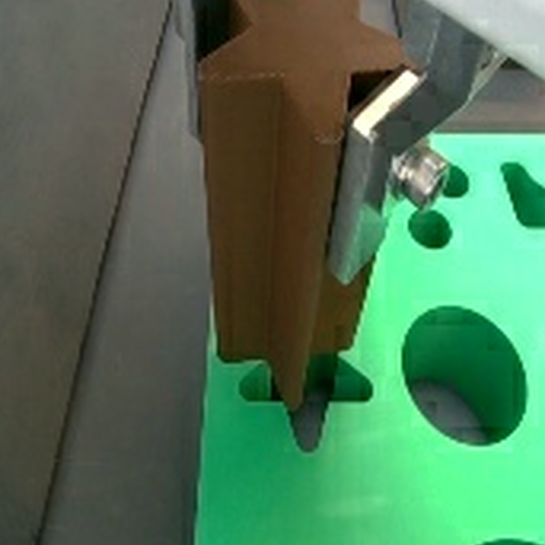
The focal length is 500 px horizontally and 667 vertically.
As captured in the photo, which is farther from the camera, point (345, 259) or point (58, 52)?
point (58, 52)

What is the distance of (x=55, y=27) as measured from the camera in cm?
33.1

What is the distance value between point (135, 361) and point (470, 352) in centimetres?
17.7

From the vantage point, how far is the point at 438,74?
9.5 cm

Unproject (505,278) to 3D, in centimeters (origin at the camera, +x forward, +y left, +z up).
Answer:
(24.4, -11.1, -0.2)

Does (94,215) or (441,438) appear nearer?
(441,438)

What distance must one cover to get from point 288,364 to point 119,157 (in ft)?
0.747

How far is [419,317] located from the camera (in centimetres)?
23.4

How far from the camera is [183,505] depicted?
0.241m

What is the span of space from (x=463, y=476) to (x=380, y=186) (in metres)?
0.126

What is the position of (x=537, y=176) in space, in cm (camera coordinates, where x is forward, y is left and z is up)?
(27.8, -14.4, 3.9)

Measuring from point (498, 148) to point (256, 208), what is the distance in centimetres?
20.8

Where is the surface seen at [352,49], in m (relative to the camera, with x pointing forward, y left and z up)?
(0.125, -0.020, 0.042)

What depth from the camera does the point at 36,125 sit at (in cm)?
29.5

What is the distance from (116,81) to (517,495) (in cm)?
31.8

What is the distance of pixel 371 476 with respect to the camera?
197 millimetres

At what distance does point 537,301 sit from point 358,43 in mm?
160

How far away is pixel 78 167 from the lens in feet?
1.020

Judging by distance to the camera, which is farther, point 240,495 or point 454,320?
point 454,320

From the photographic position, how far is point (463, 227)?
0.854ft

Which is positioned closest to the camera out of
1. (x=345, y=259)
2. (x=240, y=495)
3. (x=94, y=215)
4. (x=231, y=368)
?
(x=345, y=259)

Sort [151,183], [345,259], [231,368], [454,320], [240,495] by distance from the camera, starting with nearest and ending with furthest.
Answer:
1. [345,259]
2. [240,495]
3. [231,368]
4. [454,320]
5. [151,183]

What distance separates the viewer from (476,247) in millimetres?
254
